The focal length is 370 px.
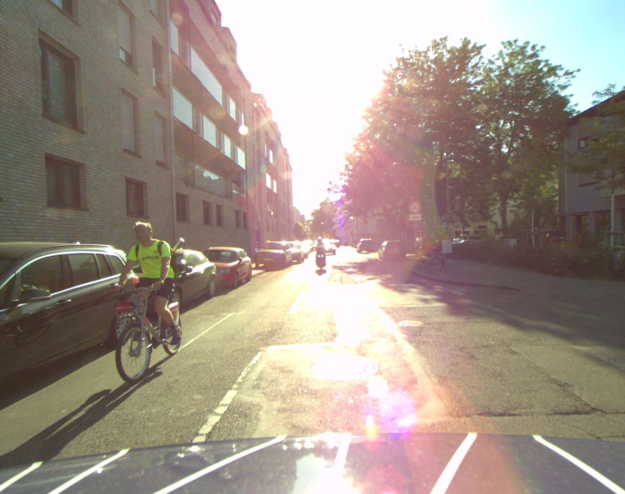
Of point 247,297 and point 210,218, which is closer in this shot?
point 247,297

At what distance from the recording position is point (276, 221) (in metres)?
41.5

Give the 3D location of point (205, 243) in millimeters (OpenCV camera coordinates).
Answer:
(-5407, -177, 19714)

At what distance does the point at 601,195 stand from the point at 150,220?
27.3 m

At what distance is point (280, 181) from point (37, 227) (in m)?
37.5

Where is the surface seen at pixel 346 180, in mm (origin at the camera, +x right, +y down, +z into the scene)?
(3458, -6481, 35853)

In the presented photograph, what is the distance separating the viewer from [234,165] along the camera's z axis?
87.6 feet

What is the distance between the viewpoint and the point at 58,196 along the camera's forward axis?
10.2 m

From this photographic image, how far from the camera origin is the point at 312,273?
18752 mm

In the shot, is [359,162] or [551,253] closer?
[551,253]

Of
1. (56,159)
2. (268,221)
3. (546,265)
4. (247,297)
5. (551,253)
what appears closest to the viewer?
(56,159)

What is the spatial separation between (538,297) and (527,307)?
166cm

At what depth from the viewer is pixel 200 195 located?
19318 millimetres

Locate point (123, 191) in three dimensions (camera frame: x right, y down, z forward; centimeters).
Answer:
(-605, -179, 1268)

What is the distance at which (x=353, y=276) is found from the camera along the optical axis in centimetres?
1602

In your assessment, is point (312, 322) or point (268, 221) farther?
point (268, 221)

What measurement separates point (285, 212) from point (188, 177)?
32.7m

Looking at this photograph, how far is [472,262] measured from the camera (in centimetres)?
1786

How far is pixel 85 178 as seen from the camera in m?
10.8

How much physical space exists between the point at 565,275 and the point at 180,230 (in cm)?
1516

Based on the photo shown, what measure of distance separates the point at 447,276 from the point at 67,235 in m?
11.8

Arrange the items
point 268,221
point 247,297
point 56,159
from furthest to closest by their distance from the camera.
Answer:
point 268,221
point 247,297
point 56,159

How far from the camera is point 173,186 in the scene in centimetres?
1602
